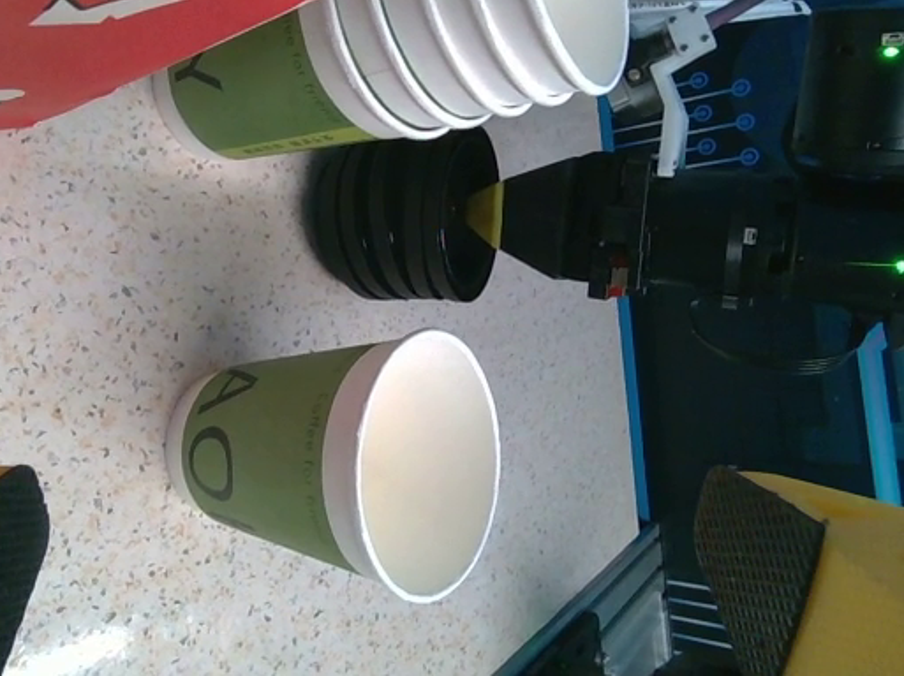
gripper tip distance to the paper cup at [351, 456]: 11 centimetres.
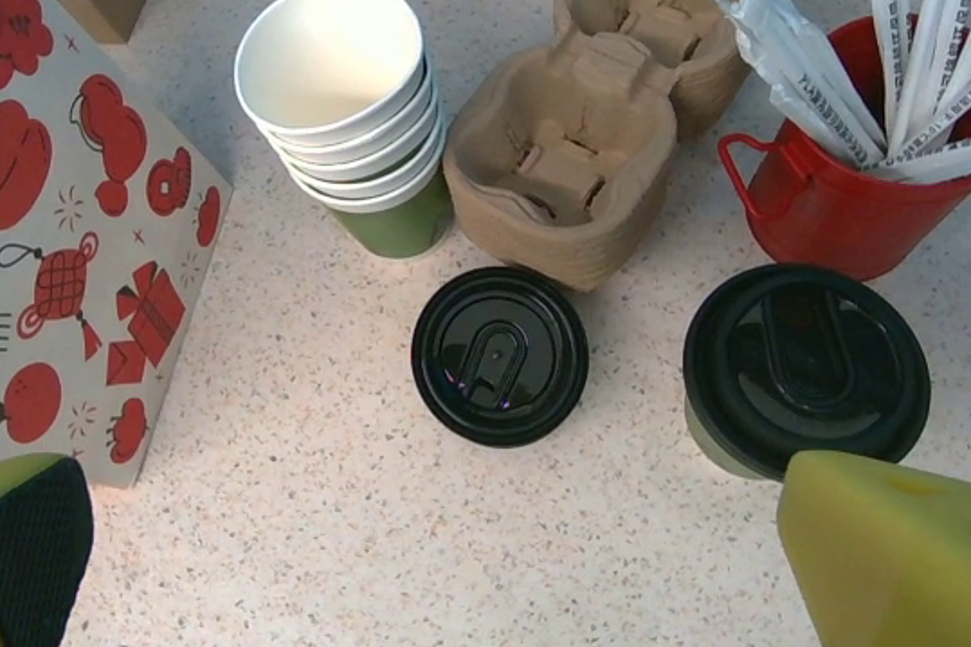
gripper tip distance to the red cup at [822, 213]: 32 centimetres.
